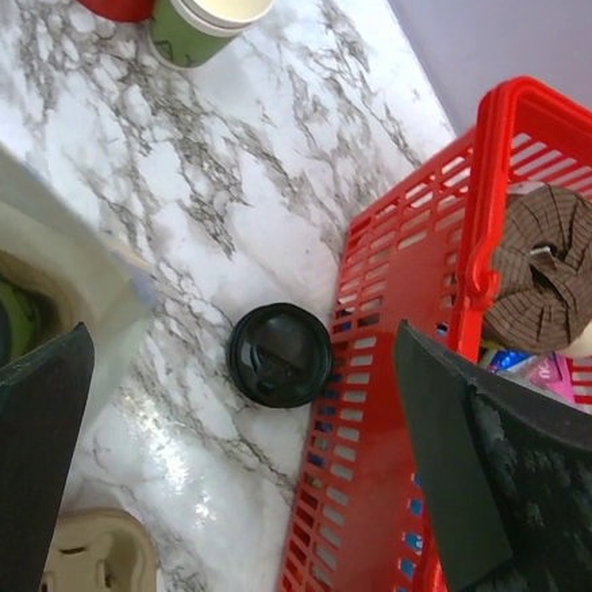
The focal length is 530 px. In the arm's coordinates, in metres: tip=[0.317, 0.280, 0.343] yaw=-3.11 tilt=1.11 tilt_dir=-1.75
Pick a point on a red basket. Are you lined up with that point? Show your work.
Red basket: pixel (416, 253)
Where the gripper would land if it went straight down: (107, 366)
Gap right in the image ≈ 0.203 m
Gap up in the image ≈ 0.079 m
Image right, in the arm's axes = (cos(yaw), sin(yaw)) = (cos(-3.11), sin(-3.11)) = (-1.000, -0.032)
Image up, in the arm's axes = (-sin(yaw), cos(yaw)) = (0.032, -1.000)
Move = gap right * image right + gap up * image up = 0.203 * (-1.000, -0.032) + 0.079 * (0.032, -1.000) = (-0.200, -0.085) m
Target = tip + move = (0.317, 0.280) + (-0.200, -0.085) = (0.117, 0.195) m
Length of the move = sqrt((-0.200)^2 + (-0.085)^2) = 0.217 m
Lined up (within 0.02 m)? 0.217 >= 0.02, so no
